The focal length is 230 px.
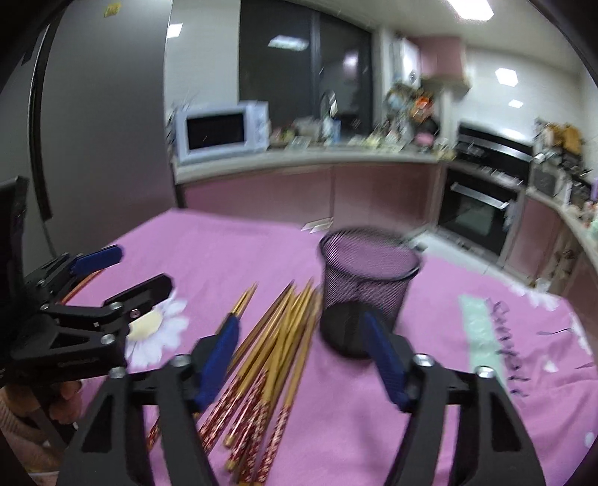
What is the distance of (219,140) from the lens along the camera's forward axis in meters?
0.844

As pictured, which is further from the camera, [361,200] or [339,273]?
[361,200]

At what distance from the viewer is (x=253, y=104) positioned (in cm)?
83.1

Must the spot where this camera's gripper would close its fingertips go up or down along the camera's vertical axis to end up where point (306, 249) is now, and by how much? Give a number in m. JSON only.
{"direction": "up", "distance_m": 0.053}

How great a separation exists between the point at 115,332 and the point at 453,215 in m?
2.265

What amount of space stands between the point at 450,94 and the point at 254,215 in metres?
2.394

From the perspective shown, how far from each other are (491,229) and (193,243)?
6.880 feet

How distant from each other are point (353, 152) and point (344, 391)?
3.689ft

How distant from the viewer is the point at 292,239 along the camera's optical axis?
0.371 m

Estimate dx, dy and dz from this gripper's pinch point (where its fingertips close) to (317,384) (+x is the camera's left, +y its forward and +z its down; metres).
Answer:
(-0.014, 0.041, 0.067)

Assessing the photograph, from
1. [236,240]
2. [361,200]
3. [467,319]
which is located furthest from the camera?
[361,200]

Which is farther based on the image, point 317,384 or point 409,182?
point 409,182

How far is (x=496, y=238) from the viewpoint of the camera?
1.396 m

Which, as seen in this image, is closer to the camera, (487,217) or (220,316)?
(220,316)

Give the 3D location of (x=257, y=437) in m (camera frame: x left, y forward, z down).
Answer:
(0.031, 0.129, 0.130)

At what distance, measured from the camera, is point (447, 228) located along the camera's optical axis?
1.821m

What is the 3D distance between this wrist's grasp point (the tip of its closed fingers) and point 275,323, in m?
0.111

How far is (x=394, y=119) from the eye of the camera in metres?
1.713

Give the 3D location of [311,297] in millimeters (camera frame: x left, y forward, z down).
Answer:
(-13, 267, 44)

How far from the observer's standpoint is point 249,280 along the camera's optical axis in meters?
0.292

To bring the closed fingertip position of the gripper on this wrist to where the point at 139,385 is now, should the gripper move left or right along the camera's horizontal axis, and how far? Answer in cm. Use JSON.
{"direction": "left", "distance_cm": 5.9}

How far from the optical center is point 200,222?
17.68 inches

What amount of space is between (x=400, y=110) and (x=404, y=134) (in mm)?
258

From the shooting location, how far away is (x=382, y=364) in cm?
8.4

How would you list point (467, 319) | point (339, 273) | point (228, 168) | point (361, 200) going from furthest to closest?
1. point (361, 200)
2. point (228, 168)
3. point (467, 319)
4. point (339, 273)

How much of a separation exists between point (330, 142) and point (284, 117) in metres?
0.377

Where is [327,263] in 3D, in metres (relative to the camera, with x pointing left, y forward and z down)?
(-0.021, 0.171, 0.002)
